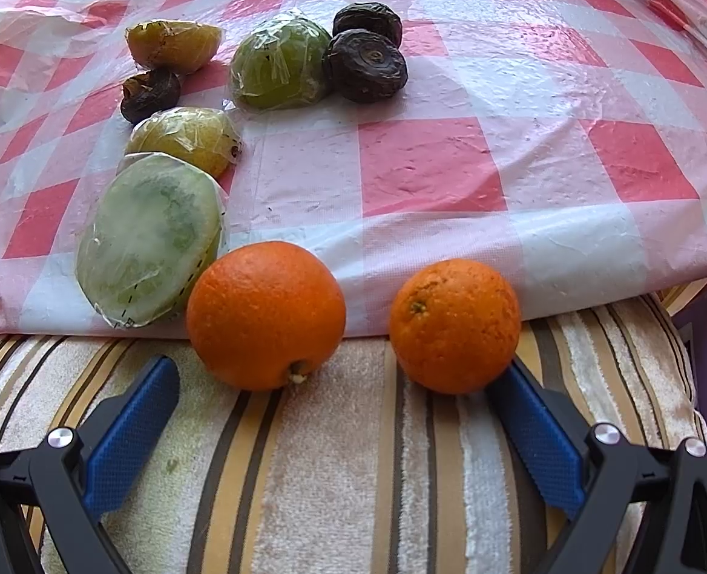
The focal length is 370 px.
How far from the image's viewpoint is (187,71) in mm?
193

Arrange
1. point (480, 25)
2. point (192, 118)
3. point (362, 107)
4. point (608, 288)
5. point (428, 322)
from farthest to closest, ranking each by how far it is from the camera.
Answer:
point (480, 25), point (362, 107), point (192, 118), point (608, 288), point (428, 322)

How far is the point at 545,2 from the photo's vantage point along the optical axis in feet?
0.705

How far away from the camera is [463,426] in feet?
0.306

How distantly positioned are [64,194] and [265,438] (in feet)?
0.650

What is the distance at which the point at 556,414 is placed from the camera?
0.255ft

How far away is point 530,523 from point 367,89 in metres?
0.174

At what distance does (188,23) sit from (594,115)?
9.28 inches

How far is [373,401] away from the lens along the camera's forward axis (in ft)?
0.328

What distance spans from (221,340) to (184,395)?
31mm

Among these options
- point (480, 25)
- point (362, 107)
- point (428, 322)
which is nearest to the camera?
point (428, 322)

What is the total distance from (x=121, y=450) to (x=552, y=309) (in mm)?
141

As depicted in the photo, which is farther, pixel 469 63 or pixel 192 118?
pixel 469 63

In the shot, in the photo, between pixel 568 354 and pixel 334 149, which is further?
pixel 334 149

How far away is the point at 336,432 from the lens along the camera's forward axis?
3.64 inches

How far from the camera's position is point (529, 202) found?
0.133 m

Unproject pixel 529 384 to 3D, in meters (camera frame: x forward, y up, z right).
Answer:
(0.089, -0.027, 0.047)

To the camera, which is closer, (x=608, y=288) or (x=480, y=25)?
(x=608, y=288)

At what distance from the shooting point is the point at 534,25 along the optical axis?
19.5 cm

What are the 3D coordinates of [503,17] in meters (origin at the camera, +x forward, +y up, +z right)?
(0.202, 0.191, 0.113)

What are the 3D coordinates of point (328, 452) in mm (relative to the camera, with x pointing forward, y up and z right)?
(88, -42, -6)

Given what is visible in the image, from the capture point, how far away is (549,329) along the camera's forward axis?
11.9 cm

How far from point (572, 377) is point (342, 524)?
82mm
